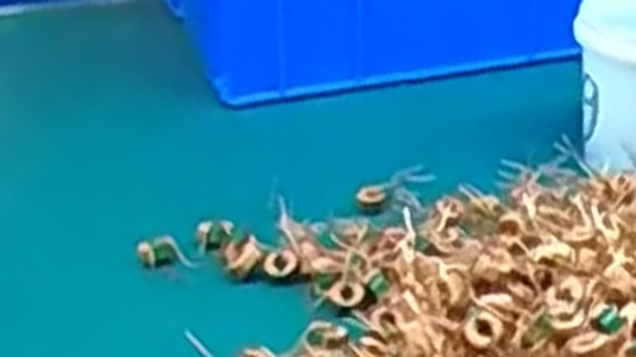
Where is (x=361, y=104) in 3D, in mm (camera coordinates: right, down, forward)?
(37, -63, 1071)

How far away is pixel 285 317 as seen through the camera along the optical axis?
784 mm

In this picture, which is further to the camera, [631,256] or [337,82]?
[337,82]

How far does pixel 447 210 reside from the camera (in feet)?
2.767

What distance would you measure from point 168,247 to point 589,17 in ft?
1.067

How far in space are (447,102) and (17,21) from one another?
53.3 cm

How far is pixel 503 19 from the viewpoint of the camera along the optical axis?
107.8 centimetres

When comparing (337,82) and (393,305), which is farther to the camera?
(337,82)

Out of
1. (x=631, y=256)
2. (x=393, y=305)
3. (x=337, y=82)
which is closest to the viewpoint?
(x=631, y=256)

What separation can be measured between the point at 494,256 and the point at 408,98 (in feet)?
1.337

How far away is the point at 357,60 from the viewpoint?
106.1 centimetres

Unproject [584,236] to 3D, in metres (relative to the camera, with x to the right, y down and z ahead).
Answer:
(0.153, 0.033, 0.713)

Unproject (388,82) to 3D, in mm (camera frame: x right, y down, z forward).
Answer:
(60, -82, 1070)

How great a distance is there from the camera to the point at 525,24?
1086mm

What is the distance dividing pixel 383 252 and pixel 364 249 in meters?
0.012

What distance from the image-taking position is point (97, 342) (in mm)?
1582

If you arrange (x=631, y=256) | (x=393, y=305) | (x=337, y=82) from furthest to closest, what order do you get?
(x=337, y=82) → (x=393, y=305) → (x=631, y=256)

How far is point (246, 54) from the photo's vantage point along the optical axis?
102.8 centimetres

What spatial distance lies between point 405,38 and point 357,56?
4.4 centimetres

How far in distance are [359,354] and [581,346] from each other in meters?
0.125

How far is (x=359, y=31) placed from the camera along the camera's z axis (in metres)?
1.042

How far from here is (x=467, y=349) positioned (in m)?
0.627
